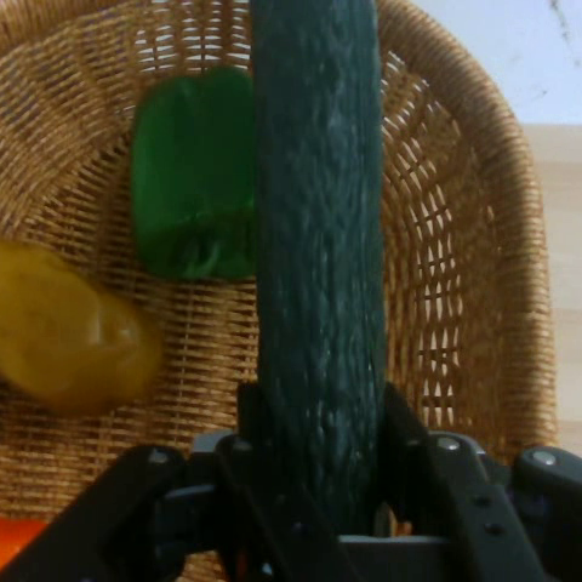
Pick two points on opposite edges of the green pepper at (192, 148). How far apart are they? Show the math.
Physical span ~ 8.3 cm
Opposite edges: (192, 76), (192, 280)
Span in pixels = 280 - 76 = 204 px
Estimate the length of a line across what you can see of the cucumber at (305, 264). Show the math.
Physical span ~ 2.6 cm
Opposite edges: (259, 266), (382, 263)
Span in pixels = sqrt((382 - 259)**2 + (266 - 263)**2) = 123 px
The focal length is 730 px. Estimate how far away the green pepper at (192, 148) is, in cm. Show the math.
Depth = focal length * physical span / span in pixels = 730 * 8.3 / 204 = 29.7 cm
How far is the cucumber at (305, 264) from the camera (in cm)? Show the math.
Depth = focal length * physical span / span in pixels = 730 * 2.6 / 123 = 15.4 cm
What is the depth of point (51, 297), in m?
0.287
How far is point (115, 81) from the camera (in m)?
0.346
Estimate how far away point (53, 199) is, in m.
0.353
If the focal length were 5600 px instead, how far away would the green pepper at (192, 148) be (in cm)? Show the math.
Depth = focal length * physical span / span in pixels = 5600 * 8.3 / 204 = 227.8 cm
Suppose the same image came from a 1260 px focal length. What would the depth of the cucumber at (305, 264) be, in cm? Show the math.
Depth = focal length * physical span / span in pixels = 1260 * 2.6 / 123 = 26.6 cm
